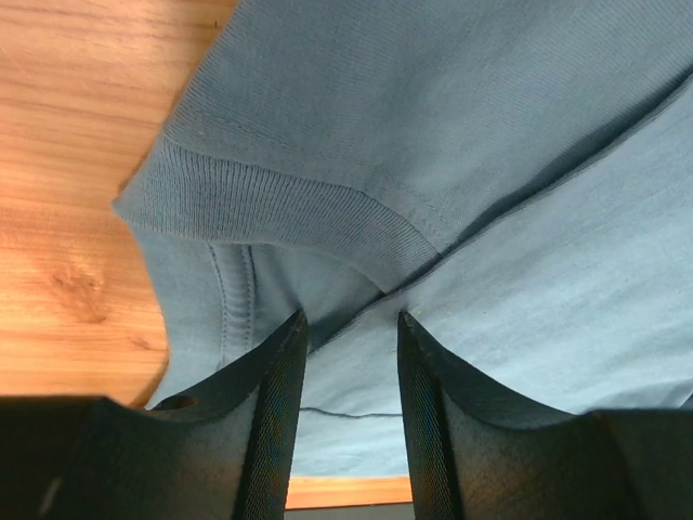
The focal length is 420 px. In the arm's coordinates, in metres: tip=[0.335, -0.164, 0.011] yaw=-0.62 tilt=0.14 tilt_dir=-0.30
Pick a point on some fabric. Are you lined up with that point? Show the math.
Fabric: at (540, 271)
Where the gripper would land: (350, 321)
Offset right in the picture ≈ 0.061 m
Offset up in the picture ≈ 0.021 m
Picture right, in the arm's axes = (cos(yaw), sin(yaw)) = (cos(-0.62), sin(-0.62)) = (0.814, -0.581)
Picture up, in the arm's axes = (-sin(yaw), cos(yaw)) = (0.581, 0.814)
Move = offset right · picture right + offset up · picture up = 0.061 · (0.814, -0.581) + 0.021 · (0.581, 0.814) = (0.062, -0.018) m
Target = tip + move = (0.335, -0.164) + (0.062, -0.018) = (0.397, -0.182) m
Distance to move = √(0.062² + (-0.018)²) = 0.065 m
Lined up (within 0.02 m)? 0.065 ≥ 0.02, so no
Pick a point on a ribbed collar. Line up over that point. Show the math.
Ribbed collar: at (283, 206)
Where the gripper would land: (350, 321)
Offset right in the picture ≈ -0.018 m
Offset up in the picture ≈ 0.054 m
Picture right, in the arm's axes = (cos(yaw), sin(yaw)) = (cos(-0.62), sin(-0.62)) = (0.814, -0.581)
Picture up, in the arm's axes = (-sin(yaw), cos(yaw)) = (0.581, 0.814)
Move = offset right · picture right + offset up · picture up = -0.018 · (0.814, -0.581) + 0.054 · (0.581, 0.814) = (0.017, 0.054) m
Target = tip + move = (0.335, -0.164) + (0.017, 0.054) = (0.352, -0.110) m
Distance to move = √(0.017² + 0.054²) = 0.057 m
Lined up already (within 0.02 m)? 0.057 ≥ 0.02, so no
